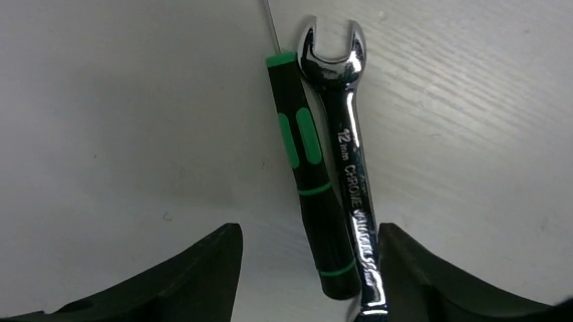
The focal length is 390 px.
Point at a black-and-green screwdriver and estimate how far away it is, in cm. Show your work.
Pixel: (314, 199)
Edges: (279, 125), (311, 116)
Size in pixels = √((311 - 279)² + (125 - 116)²) = 33 px
Physical size ≈ 1.2 cm
Distance from the camera = focal length × physical size / size in pixels = 390 × 1.2 / 33 = 14.2 cm
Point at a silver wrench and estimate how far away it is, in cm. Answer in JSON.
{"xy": [349, 173], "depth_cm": 15.4}
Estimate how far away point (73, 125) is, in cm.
14.9
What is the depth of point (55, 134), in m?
0.150
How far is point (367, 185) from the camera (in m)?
0.158
